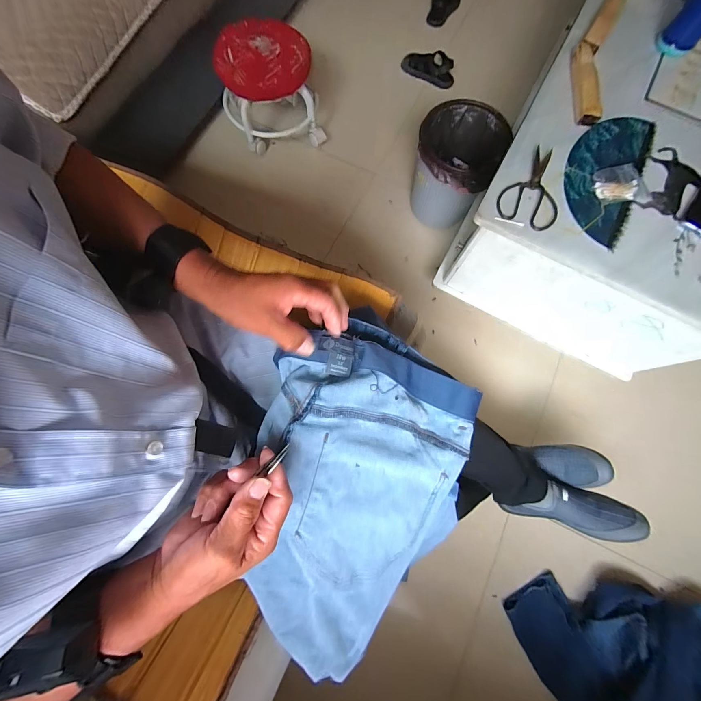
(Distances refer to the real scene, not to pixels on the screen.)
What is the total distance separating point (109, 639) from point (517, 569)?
0.946 meters

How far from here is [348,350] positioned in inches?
15.11

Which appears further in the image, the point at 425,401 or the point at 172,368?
the point at 425,401

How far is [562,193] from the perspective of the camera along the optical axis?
615 mm

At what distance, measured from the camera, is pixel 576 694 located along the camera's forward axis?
0.734 m

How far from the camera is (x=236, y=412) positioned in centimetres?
42.2

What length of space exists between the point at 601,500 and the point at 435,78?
5.009 ft

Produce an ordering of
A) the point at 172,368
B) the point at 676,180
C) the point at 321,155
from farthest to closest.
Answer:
the point at 321,155
the point at 676,180
the point at 172,368

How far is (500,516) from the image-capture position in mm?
920

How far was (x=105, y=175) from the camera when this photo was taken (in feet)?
1.019

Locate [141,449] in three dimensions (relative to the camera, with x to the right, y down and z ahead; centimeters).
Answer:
(-16.3, 7.7, 24.1)

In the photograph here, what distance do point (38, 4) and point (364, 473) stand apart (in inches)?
46.76

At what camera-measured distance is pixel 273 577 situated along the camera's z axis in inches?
14.62

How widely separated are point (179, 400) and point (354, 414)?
188 millimetres

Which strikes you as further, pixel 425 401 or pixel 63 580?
pixel 425 401

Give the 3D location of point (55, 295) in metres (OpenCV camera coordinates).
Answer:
(-0.188, -0.035, 0.198)

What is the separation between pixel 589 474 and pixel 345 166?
1.202 metres

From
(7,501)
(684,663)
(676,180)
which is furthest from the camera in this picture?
(684,663)

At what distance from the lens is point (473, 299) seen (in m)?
0.898

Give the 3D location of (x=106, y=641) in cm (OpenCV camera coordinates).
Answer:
(-20.0, 23.8, 25.5)

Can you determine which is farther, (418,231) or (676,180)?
(418,231)

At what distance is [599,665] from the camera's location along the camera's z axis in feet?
2.378

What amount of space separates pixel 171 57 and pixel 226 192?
459 millimetres
